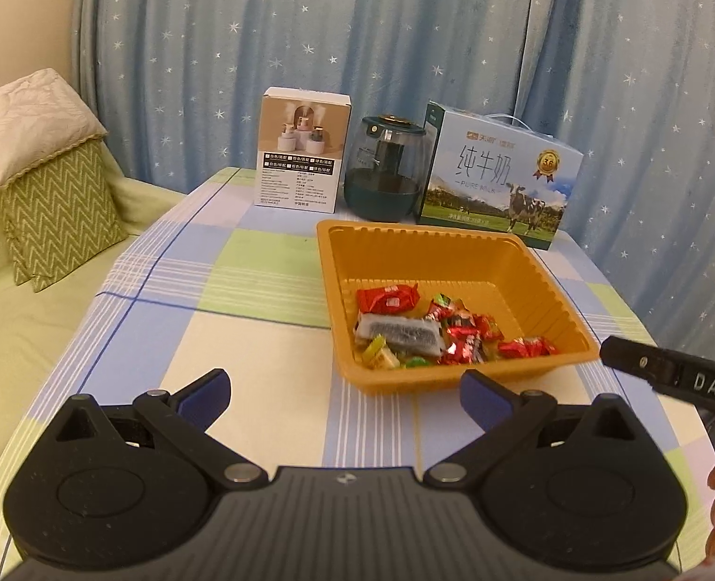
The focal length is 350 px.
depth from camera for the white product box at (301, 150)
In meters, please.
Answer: 0.497
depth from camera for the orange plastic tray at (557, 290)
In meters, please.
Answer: 0.363
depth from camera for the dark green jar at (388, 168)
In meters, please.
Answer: 0.510
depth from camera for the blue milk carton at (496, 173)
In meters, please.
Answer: 0.520
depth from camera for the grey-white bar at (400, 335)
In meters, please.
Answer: 0.322
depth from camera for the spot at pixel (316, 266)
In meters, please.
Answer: 0.432
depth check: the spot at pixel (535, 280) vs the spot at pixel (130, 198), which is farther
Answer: spot at pixel (130, 198)
